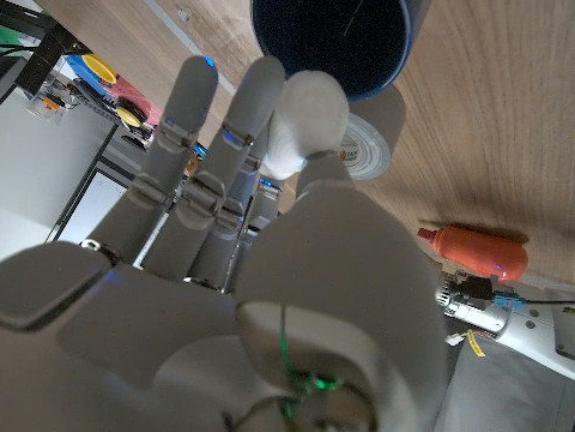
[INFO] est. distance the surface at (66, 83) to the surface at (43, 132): 1090 millimeters
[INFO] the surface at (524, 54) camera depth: 222 millimeters
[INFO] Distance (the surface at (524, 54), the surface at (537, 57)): 8 millimeters
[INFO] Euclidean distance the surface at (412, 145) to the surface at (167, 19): 334 millimeters
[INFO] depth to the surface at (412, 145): 351 millimeters
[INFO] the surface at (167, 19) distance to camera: 316 millimeters
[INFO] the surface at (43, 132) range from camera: 1597 millimeters
